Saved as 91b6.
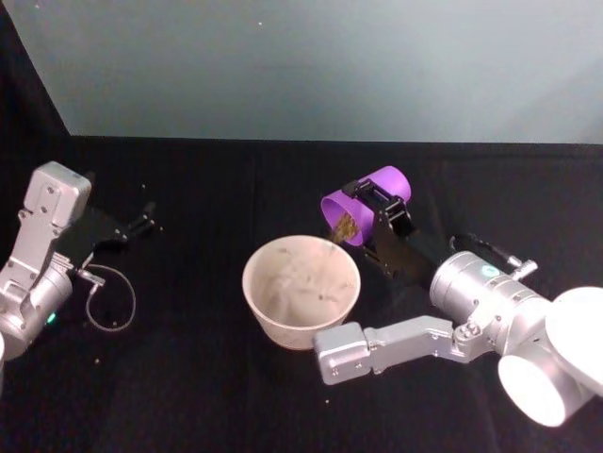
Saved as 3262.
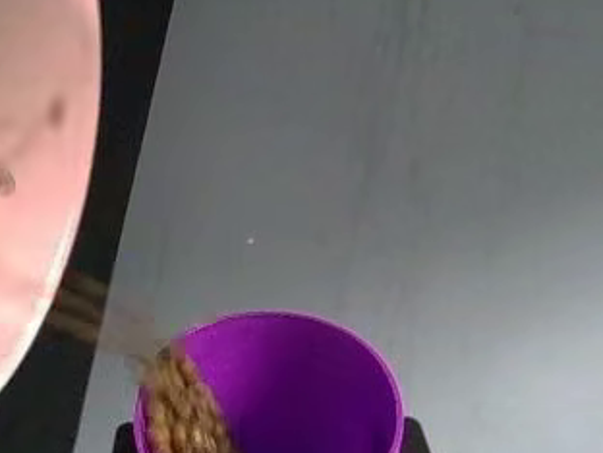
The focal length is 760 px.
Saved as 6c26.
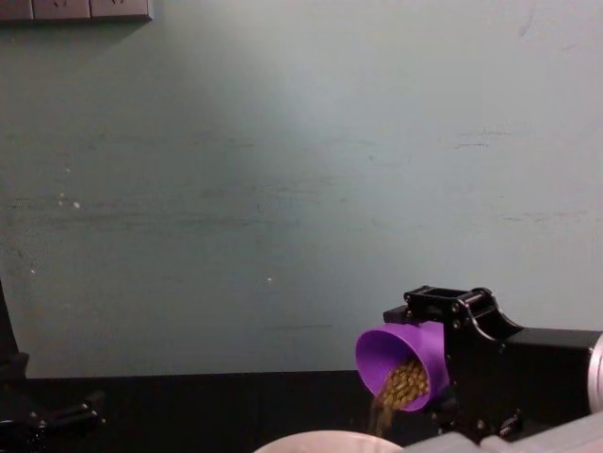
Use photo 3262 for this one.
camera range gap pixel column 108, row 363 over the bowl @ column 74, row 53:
579 millimetres
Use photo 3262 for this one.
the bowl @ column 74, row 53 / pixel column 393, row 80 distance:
639 millimetres
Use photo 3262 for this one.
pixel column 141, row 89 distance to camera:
463 millimetres
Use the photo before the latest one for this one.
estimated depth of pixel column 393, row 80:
812 millimetres
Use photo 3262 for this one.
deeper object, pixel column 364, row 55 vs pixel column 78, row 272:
pixel column 364, row 55
